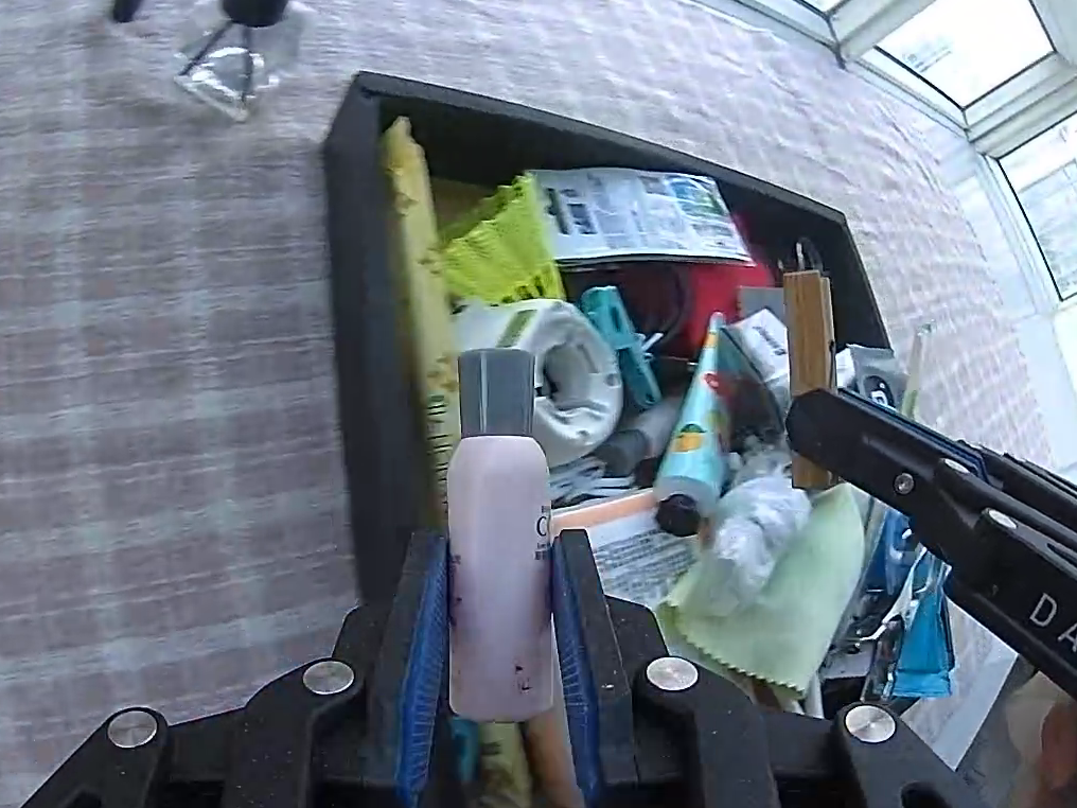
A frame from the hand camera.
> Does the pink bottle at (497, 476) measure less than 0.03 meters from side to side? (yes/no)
yes
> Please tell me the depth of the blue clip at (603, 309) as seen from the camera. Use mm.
264 millimeters.
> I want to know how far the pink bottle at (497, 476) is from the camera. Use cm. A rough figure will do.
Roughly 12 centimeters from the viewpoint.
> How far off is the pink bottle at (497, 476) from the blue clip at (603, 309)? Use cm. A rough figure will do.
Roughly 16 centimeters in a straight line.
